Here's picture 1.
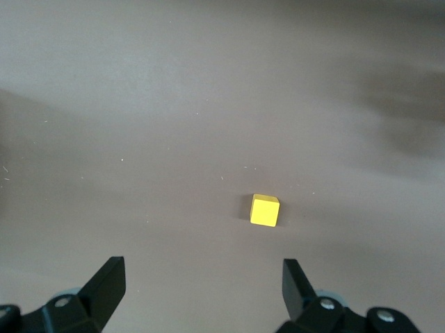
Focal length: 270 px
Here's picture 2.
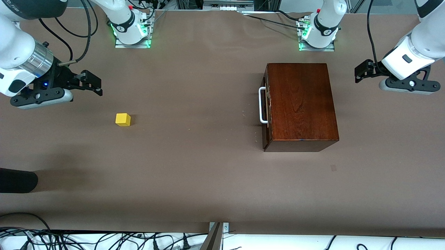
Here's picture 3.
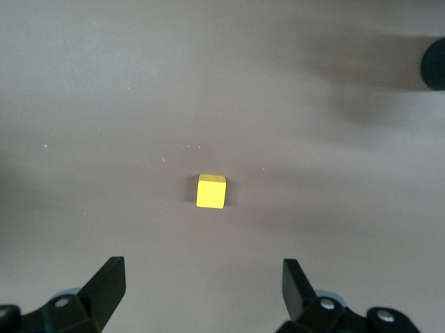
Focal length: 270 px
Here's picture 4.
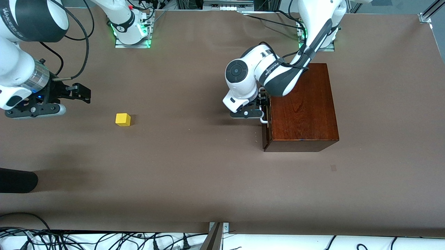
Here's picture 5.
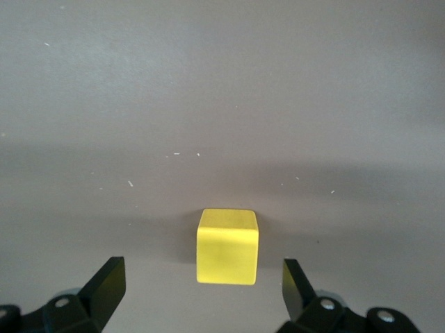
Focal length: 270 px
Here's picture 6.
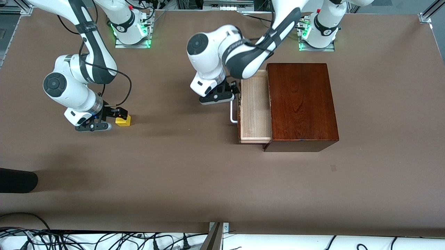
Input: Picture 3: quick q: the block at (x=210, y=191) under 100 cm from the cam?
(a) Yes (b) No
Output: (a)
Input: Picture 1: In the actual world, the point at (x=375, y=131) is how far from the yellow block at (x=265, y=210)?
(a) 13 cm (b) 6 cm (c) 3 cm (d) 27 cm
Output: (d)
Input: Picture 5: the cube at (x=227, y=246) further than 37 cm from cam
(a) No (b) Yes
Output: (a)
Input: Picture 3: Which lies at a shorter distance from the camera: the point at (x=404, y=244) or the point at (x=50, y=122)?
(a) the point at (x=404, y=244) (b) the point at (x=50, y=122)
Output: (b)
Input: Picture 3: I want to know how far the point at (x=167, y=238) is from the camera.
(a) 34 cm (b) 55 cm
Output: (b)
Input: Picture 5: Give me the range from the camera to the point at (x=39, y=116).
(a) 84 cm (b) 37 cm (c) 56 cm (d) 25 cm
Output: (d)
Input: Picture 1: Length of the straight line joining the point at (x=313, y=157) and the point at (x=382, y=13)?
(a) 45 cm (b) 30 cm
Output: (b)
